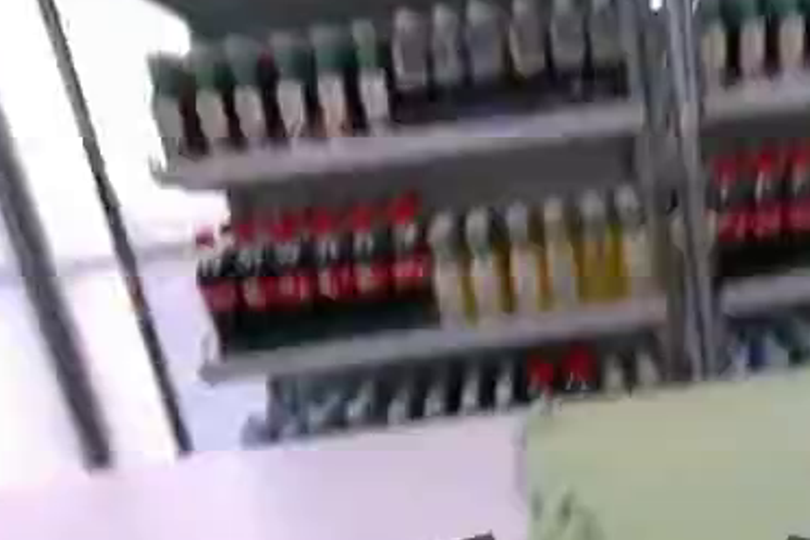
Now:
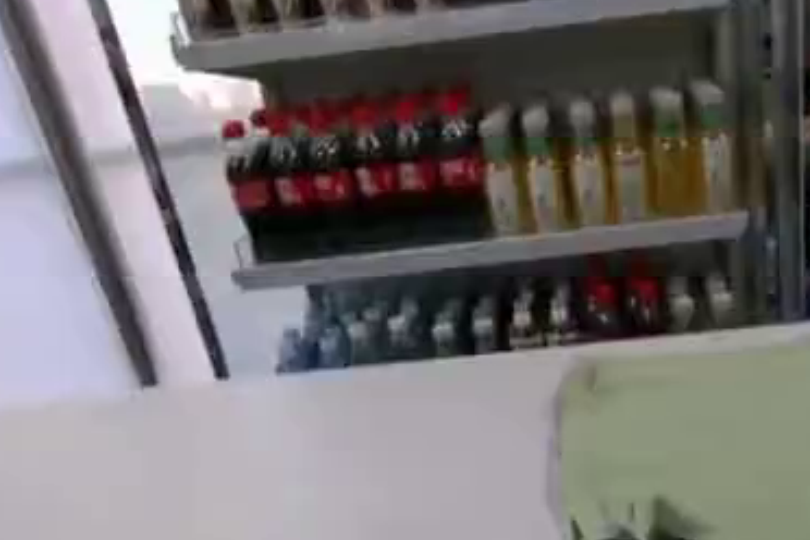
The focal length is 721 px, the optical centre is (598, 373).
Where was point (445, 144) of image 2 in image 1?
[396, 247]
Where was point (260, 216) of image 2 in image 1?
[227, 315]
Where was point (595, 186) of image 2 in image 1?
[531, 280]
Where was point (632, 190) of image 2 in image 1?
[564, 283]
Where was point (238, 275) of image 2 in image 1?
[204, 370]
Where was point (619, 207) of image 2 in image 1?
[553, 298]
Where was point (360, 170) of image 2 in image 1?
[319, 271]
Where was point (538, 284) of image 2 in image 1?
[485, 365]
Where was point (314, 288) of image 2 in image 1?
[276, 381]
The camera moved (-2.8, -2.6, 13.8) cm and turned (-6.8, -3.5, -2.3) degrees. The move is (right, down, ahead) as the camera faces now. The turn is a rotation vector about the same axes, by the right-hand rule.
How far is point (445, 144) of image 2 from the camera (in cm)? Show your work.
Same point in image 1: (396, 247)
Lens distortion: small
Corrected for the turn = (396, 247) rotated by (6.8, 3.5, 2.3) degrees = (445, 152)
Shift in y = 152 - 144 = 8 px, too small to triangulate
Depth ≈ 118.2 cm
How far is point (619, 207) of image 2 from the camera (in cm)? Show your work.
Same point in image 1: (553, 298)
Lens distortion: small
Corrected for the turn = (553, 298) rotated by (6.8, 3.5, 2.3) degrees = (602, 209)
Shift in x = 602 - 619 = -17 px
Pixels from centre = 602 - 598 = 4 px
Depth = (focal length · move right - pixels from centre · move ahead) / shift = (721 · (-2.8) - 4 · 13.8) / (-17) = (-2018.8 - 55.2) / (-17) = -2074 / (-17) = 122.0 cm
